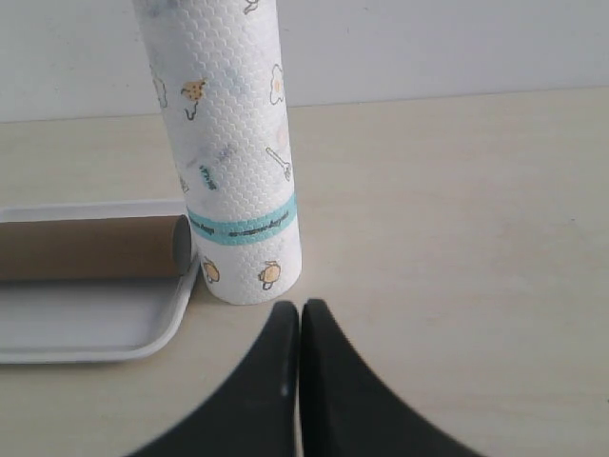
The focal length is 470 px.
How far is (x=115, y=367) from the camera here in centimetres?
32.8

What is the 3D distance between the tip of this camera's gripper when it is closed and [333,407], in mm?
49

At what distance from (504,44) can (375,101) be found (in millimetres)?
178

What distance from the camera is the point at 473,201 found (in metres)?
0.45

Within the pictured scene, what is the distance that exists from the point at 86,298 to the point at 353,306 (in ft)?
0.71

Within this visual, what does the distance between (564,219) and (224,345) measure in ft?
1.00

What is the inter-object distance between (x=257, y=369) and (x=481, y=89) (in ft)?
2.12

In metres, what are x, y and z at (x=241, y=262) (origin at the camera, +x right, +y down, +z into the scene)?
(-0.045, 0.038, 0.339)

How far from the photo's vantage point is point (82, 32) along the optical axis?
0.64 m

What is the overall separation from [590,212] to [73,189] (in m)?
0.53

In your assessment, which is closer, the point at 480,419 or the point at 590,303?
the point at 480,419

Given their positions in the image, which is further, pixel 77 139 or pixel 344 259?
pixel 77 139

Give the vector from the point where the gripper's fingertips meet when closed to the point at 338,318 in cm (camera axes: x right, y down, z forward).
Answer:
(2.6, 4.8, 22.3)

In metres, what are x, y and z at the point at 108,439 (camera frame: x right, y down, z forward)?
(-0.117, 0.138, 0.285)

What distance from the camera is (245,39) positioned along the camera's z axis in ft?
0.86

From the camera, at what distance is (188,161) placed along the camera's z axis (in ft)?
0.99

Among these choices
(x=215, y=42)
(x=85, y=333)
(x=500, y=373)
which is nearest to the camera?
(x=215, y=42)

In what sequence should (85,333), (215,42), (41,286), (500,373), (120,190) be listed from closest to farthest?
1. (215,42)
2. (500,373)
3. (85,333)
4. (41,286)
5. (120,190)

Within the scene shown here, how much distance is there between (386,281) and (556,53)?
0.44 metres

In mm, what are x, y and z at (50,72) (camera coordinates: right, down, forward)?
(-360, -195, 676)

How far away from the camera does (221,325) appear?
350 millimetres

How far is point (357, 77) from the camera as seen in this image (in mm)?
649

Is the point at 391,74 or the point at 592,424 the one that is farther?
the point at 391,74

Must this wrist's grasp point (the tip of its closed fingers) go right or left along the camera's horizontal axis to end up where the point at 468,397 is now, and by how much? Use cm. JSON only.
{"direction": "right", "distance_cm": 9.9}

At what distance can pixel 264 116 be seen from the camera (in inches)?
11.42

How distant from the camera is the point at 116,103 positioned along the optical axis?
69.6 cm

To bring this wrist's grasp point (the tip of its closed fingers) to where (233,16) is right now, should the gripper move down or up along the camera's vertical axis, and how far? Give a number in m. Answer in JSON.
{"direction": "up", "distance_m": 0.135}
